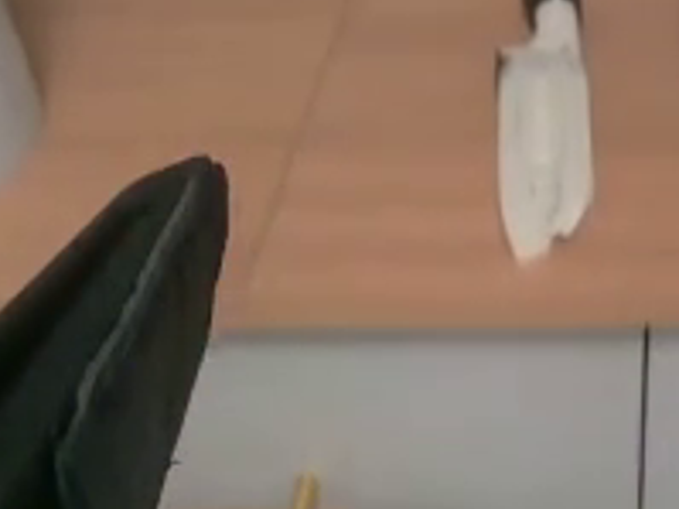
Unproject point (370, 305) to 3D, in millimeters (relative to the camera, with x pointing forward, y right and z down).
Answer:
(435, 13, 20)

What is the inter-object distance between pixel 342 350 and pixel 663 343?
128 millimetres

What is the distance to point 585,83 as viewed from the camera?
1.662 ft

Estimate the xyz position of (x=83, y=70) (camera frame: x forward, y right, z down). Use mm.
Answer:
(601, -126, -94)

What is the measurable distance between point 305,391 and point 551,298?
0.116 m

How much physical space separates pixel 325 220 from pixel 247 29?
0.183 m

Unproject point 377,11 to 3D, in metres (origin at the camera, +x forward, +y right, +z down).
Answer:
(0.621, 0.022, -0.133)

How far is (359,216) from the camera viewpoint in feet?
1.559

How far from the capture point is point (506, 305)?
42.4 cm

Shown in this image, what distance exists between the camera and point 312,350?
1.507 ft

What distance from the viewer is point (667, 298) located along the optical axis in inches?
16.21

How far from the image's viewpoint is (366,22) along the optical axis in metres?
0.611

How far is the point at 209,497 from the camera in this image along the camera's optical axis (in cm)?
53.9

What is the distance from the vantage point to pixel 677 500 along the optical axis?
0.501 m

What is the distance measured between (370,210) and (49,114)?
0.598ft

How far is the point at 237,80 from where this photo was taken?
1.888 ft
